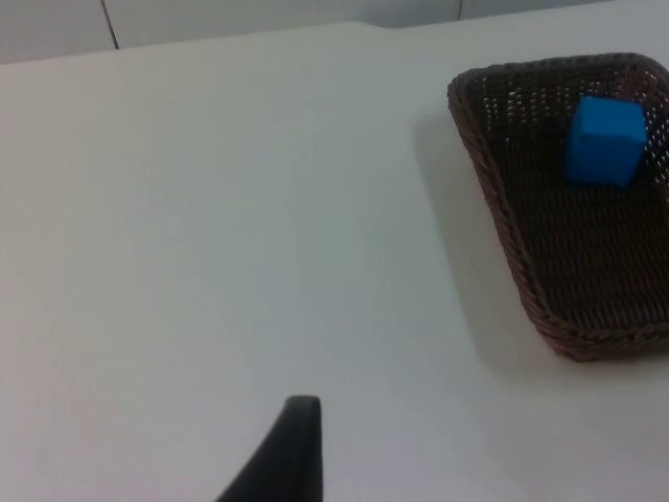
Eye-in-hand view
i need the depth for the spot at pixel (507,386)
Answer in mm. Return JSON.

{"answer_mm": 437}

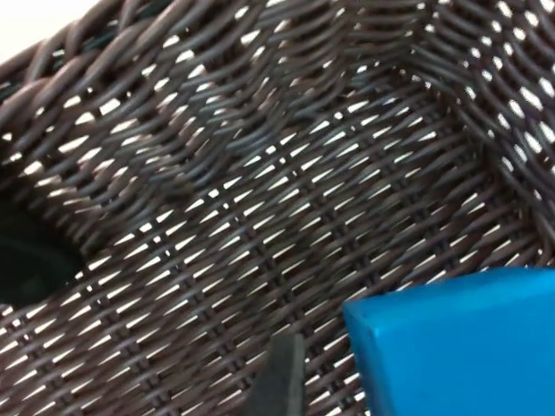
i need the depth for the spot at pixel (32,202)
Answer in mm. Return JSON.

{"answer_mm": 154}

